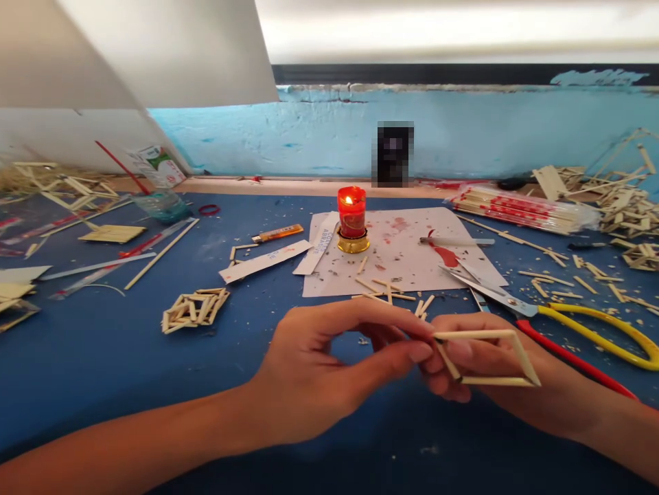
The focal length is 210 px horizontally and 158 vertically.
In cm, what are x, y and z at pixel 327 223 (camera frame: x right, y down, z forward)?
(-0.3, -5.8, 39.5)

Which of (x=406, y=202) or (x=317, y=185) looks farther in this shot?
(x=317, y=185)

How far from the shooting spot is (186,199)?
1.697 ft

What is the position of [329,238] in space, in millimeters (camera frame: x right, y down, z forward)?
(2, -20, 365)

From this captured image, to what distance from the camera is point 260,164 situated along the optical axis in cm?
58.9

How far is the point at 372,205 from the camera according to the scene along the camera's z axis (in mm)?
449

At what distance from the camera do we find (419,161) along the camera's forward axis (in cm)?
48.8

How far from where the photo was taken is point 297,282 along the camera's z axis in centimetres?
30.9

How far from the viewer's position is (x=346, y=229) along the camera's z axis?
0.305 m

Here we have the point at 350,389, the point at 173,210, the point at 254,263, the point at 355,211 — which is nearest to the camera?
the point at 350,389

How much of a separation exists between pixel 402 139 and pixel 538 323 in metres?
0.508

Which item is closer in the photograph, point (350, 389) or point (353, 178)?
point (350, 389)

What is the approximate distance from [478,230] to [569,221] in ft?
0.507

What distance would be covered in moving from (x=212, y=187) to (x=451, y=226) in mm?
558

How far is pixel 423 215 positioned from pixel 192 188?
551 mm

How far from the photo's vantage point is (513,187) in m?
0.462

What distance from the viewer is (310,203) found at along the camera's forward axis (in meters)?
0.465

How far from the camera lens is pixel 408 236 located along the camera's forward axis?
1.168 feet

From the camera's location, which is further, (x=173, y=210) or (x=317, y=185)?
(x=317, y=185)

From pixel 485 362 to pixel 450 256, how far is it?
23.9 centimetres

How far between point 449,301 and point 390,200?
30.4 centimetres

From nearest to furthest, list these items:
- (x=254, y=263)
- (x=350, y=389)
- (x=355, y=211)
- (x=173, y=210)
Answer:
(x=350, y=389)
(x=355, y=211)
(x=254, y=263)
(x=173, y=210)

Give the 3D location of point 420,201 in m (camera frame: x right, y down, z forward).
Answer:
(0.198, -0.132, 0.440)
